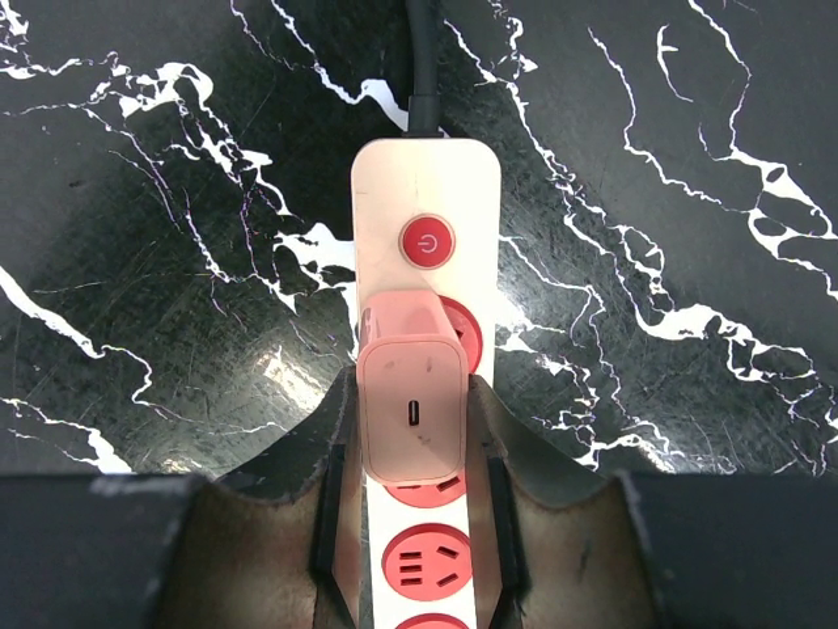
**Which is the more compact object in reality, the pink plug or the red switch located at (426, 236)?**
The red switch

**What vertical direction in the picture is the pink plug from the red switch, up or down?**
Down

